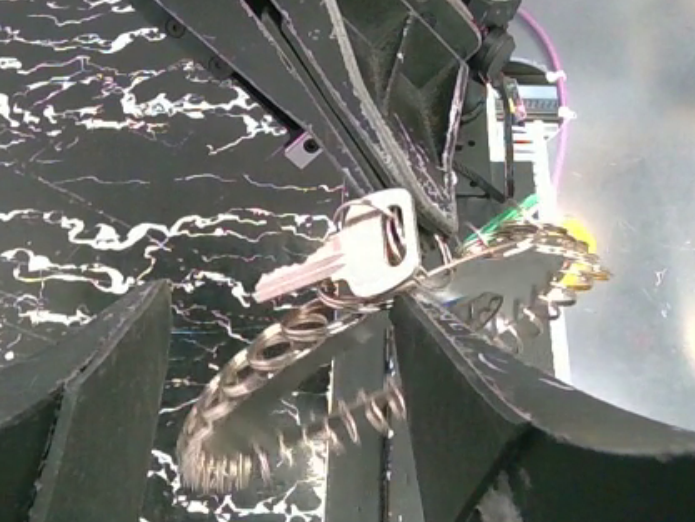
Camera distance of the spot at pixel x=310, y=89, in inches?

6.5 in.

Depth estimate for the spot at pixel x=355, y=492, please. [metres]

0.461 m.

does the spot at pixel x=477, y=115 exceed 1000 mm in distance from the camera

No.

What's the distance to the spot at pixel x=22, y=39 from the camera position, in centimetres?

63.0 cm.

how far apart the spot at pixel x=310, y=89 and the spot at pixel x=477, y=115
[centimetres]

43.2 cm.

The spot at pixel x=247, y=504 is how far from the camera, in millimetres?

455 mm.

